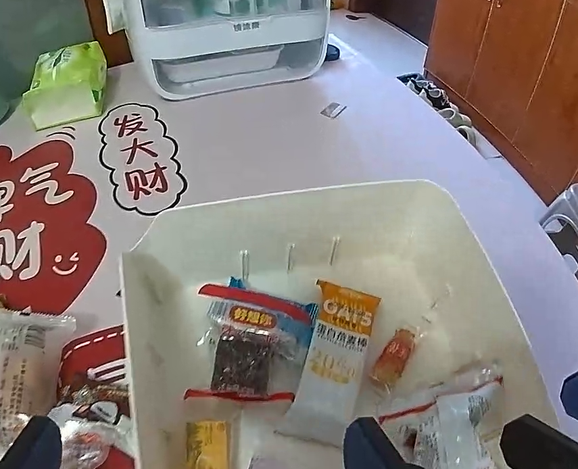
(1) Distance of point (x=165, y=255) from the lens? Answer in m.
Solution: roughly 0.294 m
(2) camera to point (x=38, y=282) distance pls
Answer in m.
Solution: roughly 0.323 m
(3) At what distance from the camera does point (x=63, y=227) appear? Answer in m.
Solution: roughly 0.367 m
